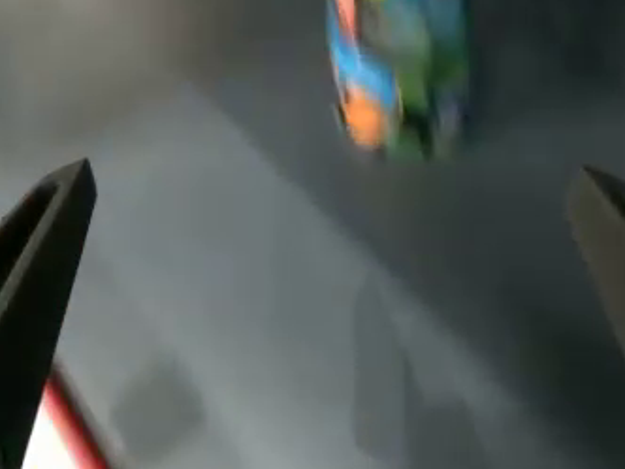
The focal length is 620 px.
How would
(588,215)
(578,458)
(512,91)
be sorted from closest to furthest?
1. (588,215)
2. (578,458)
3. (512,91)

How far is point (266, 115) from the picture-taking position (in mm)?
333

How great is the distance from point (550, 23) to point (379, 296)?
0.174 m

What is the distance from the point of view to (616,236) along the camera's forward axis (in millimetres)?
107

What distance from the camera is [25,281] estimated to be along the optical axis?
89mm

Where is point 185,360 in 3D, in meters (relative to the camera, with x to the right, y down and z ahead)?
(-0.058, 0.057, 0.279)

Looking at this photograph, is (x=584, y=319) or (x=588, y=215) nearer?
(x=588, y=215)

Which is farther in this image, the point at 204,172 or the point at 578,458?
the point at 204,172

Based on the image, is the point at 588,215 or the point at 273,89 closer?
the point at 588,215

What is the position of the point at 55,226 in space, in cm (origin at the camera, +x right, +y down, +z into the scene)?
(-4.3, -0.1, 10.1)

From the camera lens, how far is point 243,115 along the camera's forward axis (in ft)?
1.099

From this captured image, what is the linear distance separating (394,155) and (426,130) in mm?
25

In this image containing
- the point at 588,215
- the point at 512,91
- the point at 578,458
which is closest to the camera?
the point at 588,215

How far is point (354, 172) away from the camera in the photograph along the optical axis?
31.1cm

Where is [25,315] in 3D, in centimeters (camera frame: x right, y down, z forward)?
(-4.2, 1.2, 8.9)

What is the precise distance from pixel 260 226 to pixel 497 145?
4.90 inches

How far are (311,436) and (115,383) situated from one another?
9.2 cm

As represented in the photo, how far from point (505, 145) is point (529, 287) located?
75mm

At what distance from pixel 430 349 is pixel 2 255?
0.671ft

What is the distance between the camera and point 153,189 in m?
0.320

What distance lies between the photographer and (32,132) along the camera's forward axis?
0.345 meters

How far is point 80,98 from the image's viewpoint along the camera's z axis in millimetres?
352

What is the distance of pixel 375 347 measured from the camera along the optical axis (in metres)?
0.271
